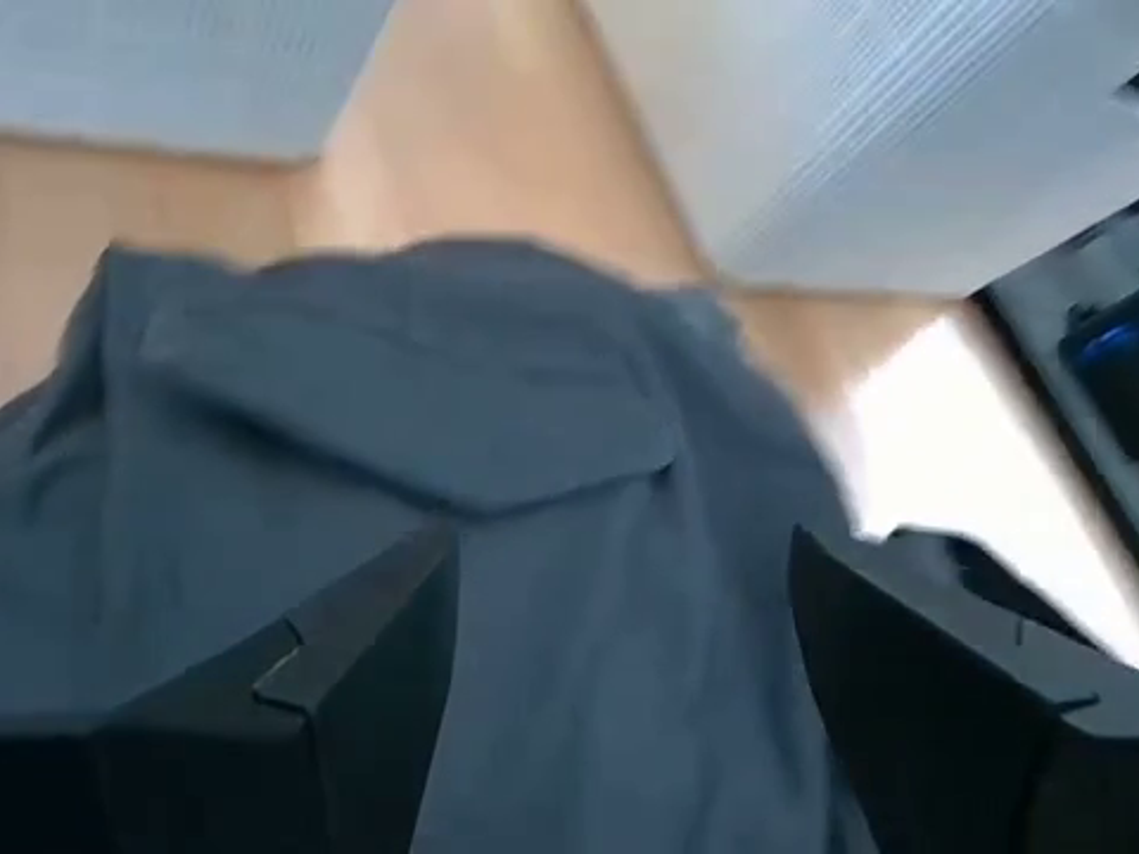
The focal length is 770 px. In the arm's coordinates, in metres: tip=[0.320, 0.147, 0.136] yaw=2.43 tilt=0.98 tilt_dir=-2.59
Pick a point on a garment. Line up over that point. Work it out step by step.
Garment: pixel (283, 411)
Going straight down, the gripper lands at: (387, 740)
Gap right in the picture ≈ -0.050 m
Gap up in the picture ≈ 0.060 m
Picture right, in the arm's axes = (cos(yaw), sin(yaw)) = (cos(2.43), sin(2.43)) = (-0.757, 0.653)
Picture up, in the arm's axes = (-sin(yaw), cos(yaw)) = (-0.653, -0.757)
Move = gap right * picture right + gap up * picture up = -0.050 * (-0.757, 0.653) + 0.060 * (-0.653, -0.757) = (-0.001, -0.078) m
Goal = tip + move = (0.320, 0.147) + (-0.001, -0.078) = (0.319, 0.069) m
Length of the move = sqrt((-0.001)^2 + (-0.078)^2) = 0.078 m
Lined up before the move (within 0.02 m)? 0.078 >= 0.02, so no
